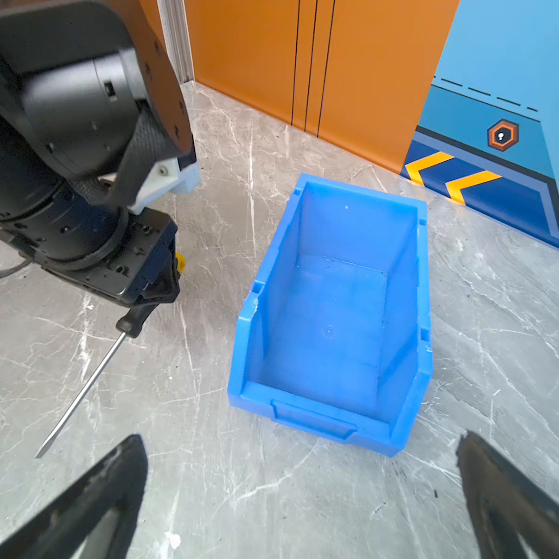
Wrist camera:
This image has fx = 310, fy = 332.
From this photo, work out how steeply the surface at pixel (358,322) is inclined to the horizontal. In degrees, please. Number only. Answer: 3
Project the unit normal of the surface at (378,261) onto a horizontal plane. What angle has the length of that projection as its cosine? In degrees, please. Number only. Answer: 6
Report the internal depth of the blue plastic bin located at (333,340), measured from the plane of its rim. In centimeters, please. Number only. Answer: 10.9
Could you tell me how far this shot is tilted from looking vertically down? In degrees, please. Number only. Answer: 39
